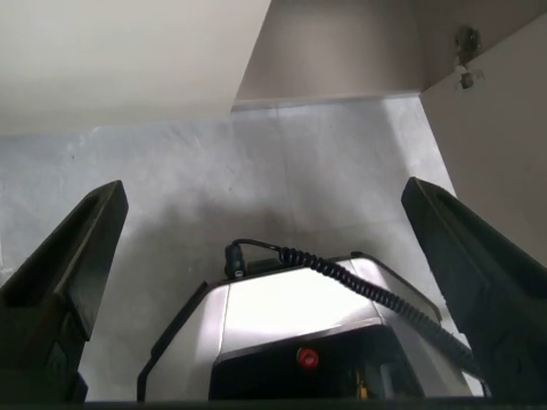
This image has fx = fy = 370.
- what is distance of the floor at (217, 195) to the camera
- 29.2 inches
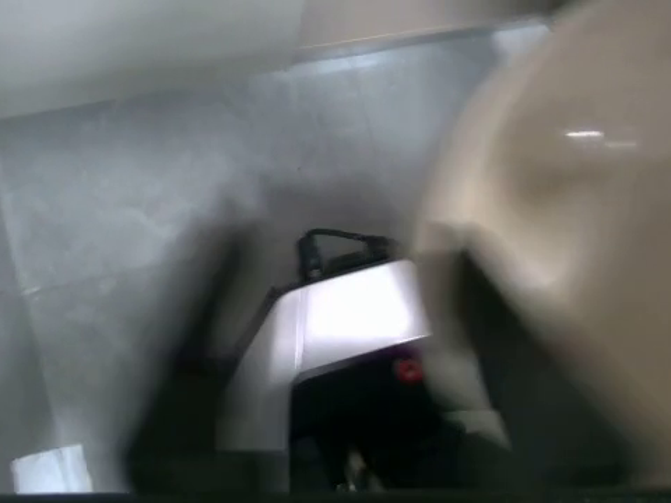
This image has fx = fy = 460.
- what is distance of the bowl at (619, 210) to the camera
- 7.2 inches
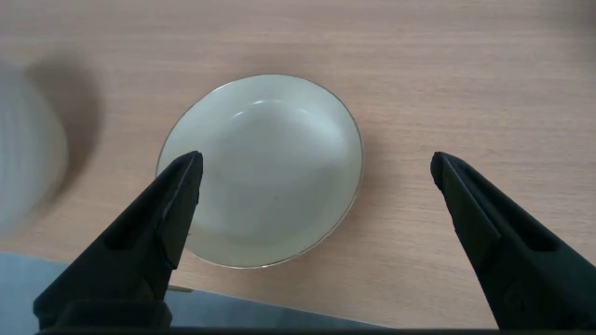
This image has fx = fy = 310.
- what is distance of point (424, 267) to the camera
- 7.7 inches
